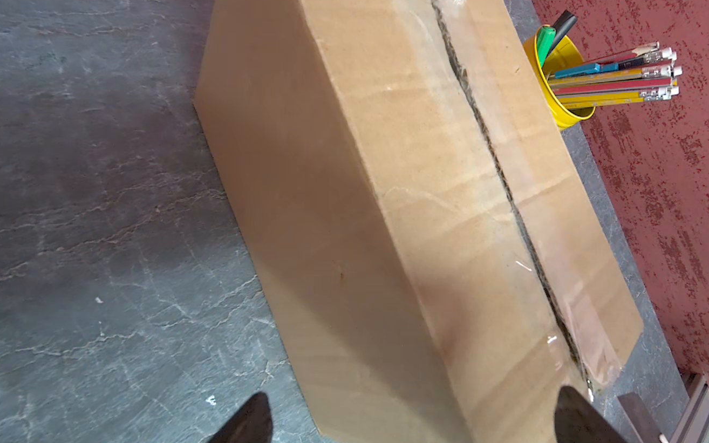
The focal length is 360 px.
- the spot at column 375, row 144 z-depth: 12 cm.
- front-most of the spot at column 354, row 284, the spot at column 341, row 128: The spot at column 341, row 128.
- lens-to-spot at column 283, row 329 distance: 25 cm.
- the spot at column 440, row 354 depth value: 12 cm.
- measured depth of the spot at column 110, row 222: 24 cm.
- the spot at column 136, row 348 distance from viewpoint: 23 cm.
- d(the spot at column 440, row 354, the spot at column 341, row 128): 8 cm.
